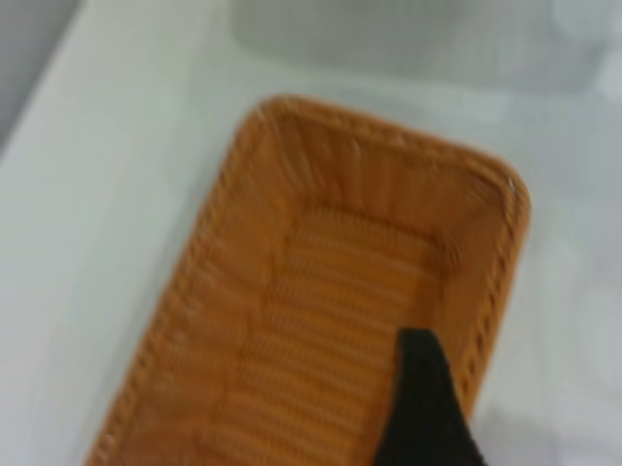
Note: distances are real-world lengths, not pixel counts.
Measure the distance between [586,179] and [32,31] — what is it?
0.584 meters

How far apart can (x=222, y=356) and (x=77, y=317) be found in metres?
0.145

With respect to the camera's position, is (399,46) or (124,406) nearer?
(124,406)

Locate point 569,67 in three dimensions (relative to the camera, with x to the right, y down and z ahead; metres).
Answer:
(0.207, -0.142, 0.494)

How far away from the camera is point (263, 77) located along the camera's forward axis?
21.11 inches

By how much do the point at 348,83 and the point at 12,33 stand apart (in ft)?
1.239

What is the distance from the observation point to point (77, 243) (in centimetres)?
51.6

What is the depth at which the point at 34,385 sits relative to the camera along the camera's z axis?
1.579 ft

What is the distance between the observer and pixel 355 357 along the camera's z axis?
1.417 feet

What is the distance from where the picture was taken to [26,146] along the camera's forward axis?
56.0 centimetres

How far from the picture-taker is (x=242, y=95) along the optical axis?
1.745 ft

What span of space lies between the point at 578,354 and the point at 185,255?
281mm

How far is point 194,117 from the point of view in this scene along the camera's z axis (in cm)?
53.3

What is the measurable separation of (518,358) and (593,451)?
0.247 feet

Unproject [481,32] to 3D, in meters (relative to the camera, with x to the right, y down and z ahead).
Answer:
(0.141, -0.179, 0.516)

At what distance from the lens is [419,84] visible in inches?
20.05

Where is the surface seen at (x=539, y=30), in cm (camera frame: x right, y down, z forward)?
(18.8, -17.8, 50.8)

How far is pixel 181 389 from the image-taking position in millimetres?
400

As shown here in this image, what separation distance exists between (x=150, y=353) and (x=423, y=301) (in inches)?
7.66
